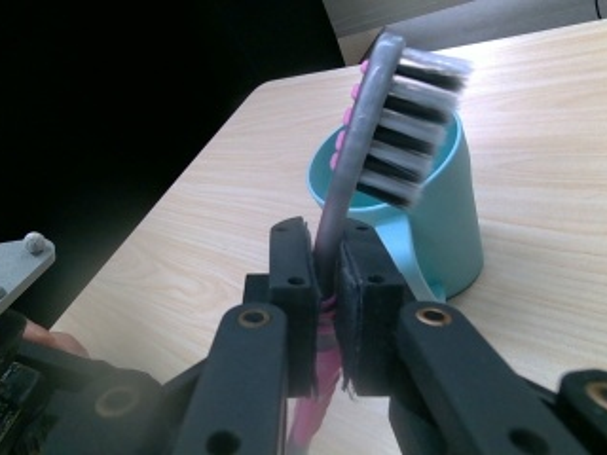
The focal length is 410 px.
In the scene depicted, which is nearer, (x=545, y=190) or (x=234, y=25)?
(x=545, y=190)

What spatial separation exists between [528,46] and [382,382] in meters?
0.417

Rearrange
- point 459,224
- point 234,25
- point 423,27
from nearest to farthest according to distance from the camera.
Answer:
1. point 459,224
2. point 234,25
3. point 423,27

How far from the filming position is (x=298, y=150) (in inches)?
18.37

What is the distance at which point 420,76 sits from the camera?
0.084 metres

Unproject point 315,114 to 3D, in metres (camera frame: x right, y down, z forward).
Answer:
(0.014, -0.137, 0.503)

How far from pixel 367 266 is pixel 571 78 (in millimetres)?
347

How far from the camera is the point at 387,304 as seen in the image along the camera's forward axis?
0.253ft

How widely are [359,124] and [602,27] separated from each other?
0.396 metres

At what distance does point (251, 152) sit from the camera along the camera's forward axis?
520 mm

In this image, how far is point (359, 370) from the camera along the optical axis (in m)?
0.081

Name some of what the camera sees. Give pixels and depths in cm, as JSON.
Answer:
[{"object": "bristles", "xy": [406, 124], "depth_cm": 8.4}, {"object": "mug", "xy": [452, 228], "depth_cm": 21.8}]

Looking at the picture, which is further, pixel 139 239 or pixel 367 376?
pixel 139 239

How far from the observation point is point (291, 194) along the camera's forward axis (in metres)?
0.418

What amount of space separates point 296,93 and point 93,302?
0.374 metres

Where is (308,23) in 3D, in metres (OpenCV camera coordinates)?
(0.014, -0.654, 1.318)

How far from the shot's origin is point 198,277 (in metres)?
0.400

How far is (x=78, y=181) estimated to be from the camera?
0.949 metres
